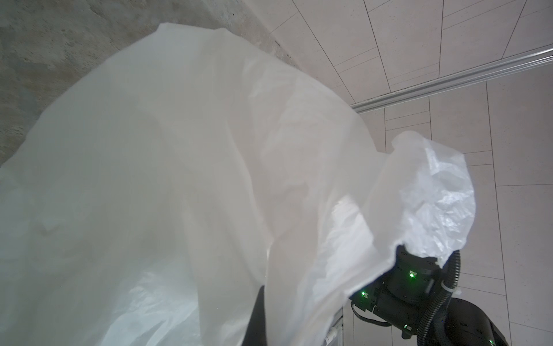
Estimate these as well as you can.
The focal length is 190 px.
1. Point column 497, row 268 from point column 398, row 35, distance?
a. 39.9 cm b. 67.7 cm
b
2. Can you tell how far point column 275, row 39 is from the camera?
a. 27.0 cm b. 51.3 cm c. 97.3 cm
b
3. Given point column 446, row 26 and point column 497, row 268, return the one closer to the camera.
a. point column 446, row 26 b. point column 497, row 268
a
